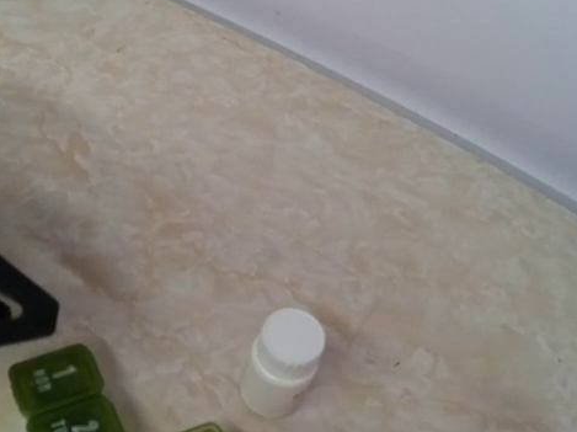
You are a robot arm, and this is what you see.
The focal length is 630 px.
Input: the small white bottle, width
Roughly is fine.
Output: I'd put it at 3 cm.
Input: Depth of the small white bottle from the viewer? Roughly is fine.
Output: 28 cm from the camera.
